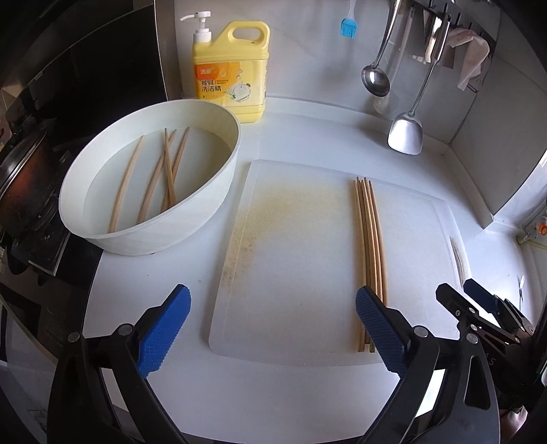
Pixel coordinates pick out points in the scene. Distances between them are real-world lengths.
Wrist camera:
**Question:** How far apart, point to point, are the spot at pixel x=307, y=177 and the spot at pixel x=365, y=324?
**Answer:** About 244mm.

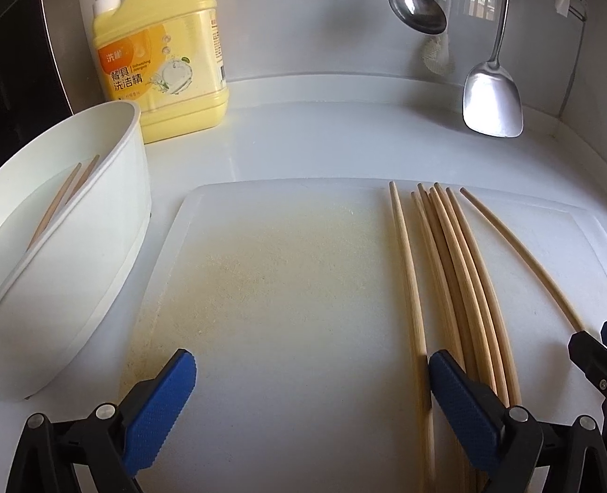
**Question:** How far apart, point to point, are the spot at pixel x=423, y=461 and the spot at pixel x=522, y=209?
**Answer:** About 201mm.

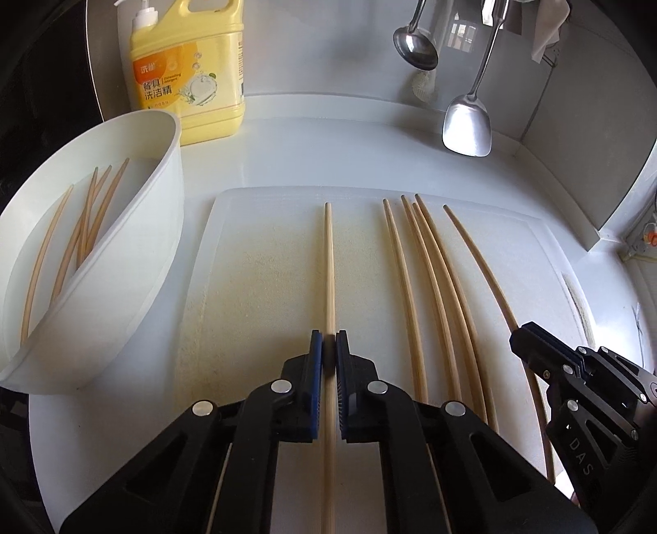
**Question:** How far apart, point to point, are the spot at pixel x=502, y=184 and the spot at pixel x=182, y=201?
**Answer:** About 401mm.

